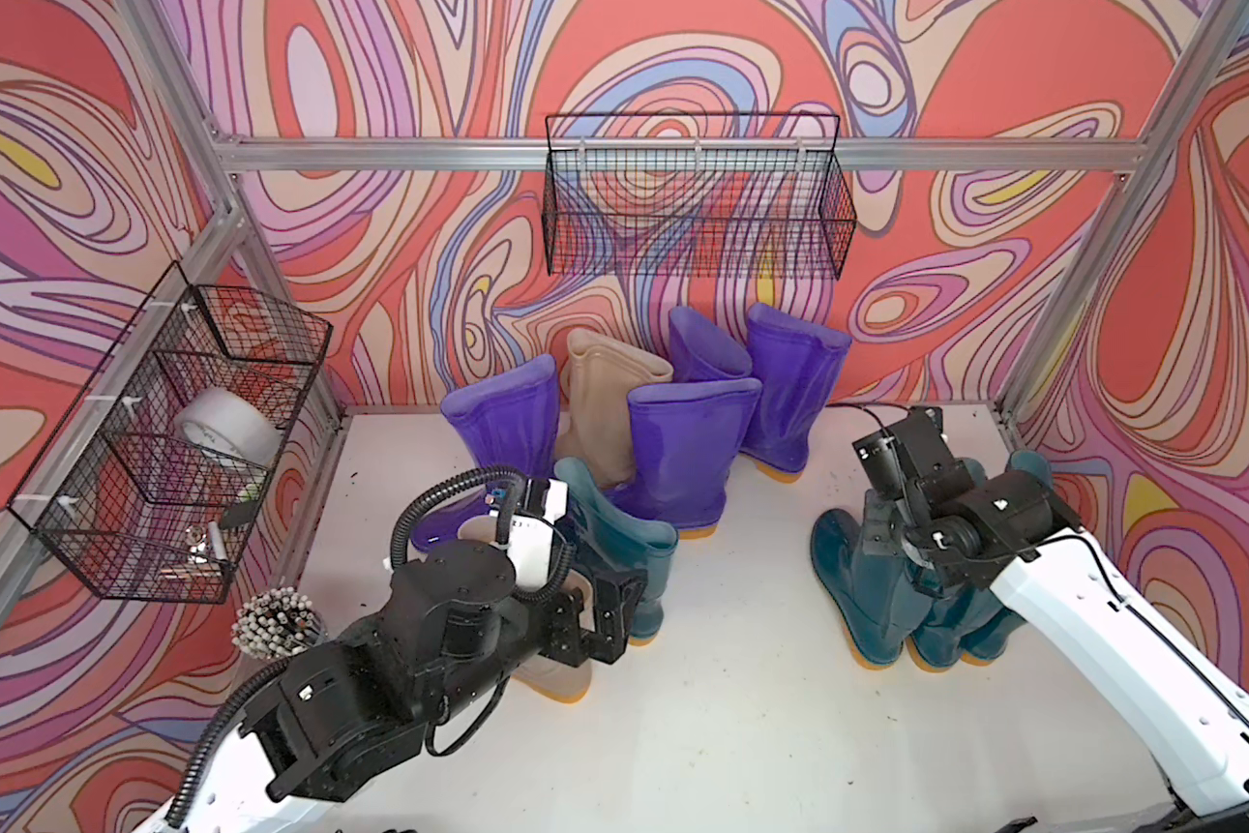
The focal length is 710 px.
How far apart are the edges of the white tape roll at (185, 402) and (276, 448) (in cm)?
11.5
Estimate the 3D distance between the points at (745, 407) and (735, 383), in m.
0.035
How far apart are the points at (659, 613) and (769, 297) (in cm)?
52.9
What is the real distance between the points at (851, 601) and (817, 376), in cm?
30.0
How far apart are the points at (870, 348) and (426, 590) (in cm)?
96.3
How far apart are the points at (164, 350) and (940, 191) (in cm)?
99.3
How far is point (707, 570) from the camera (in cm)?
103.0
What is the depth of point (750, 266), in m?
1.073
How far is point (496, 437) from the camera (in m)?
0.901
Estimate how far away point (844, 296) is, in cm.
111.4
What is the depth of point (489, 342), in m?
1.163
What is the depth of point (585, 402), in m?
0.989
